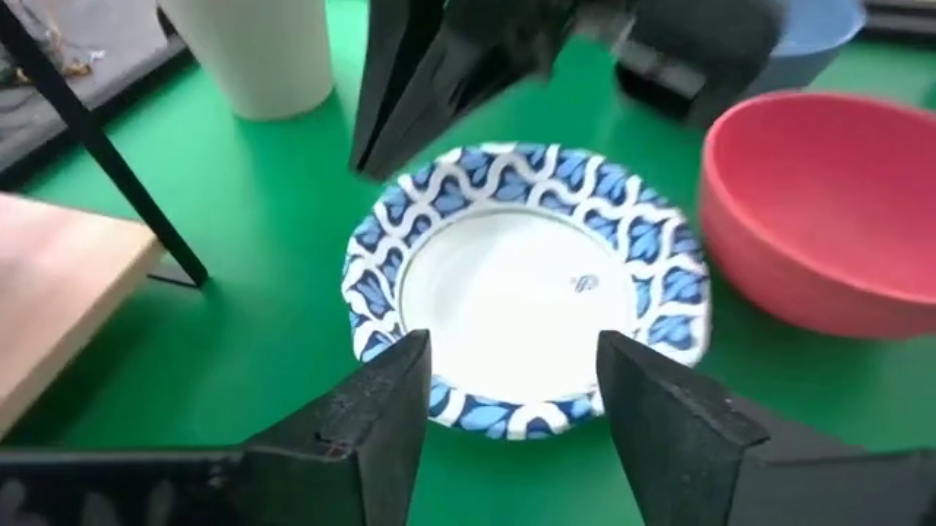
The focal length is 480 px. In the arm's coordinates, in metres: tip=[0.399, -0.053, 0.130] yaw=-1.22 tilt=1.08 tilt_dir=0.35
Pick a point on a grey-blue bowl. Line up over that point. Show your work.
Grey-blue bowl: at (824, 24)
Spot straight below the gripper: (496, 507)
Gap right in the picture ≈ 0.259 m
Gap up in the picture ≈ 0.320 m
Picture right, in the arm's axes = (cos(yaw), sin(yaw)) = (cos(-1.22), sin(-1.22)) = (0.344, -0.939)
Picture up, in the arm's axes = (-sin(yaw), cos(yaw)) = (0.939, 0.344)
Move = gap right · picture right + gap up · picture up = 0.259 · (0.344, -0.939) + 0.320 · (0.939, 0.344) = (0.390, -0.133) m
Goal = tip + move = (0.399, -0.053) + (0.390, -0.133) = (0.789, -0.186) m
Distance to move = √(0.390² + (-0.133)²) = 0.412 m
Lined up before moving (within 0.02 m)? 0.412 ≥ 0.02, so no
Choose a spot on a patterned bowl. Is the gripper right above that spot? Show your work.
Patterned bowl: at (521, 249)
Spot straight below the gripper: (496, 507)
Gap right in the picture ≈ 0.019 m
Gap up in the picture ≈ 0.142 m
Picture right, in the arm's axes = (cos(yaw), sin(yaw)) = (cos(-1.22), sin(-1.22)) = (0.344, -0.939)
Picture up, in the arm's axes = (-sin(yaw), cos(yaw)) = (0.939, 0.344)
Move = gap right · picture right + gap up · picture up = 0.019 · (0.344, -0.939) + 0.142 · (0.939, 0.344) = (0.140, 0.031) m
Goal = tip + move = (0.399, -0.053) + (0.140, 0.031) = (0.539, -0.022) m
Distance to move = √(0.140² + 0.031²) = 0.143 m
Lined up (within 0.02 m)? 0.143 ≥ 0.02, so no
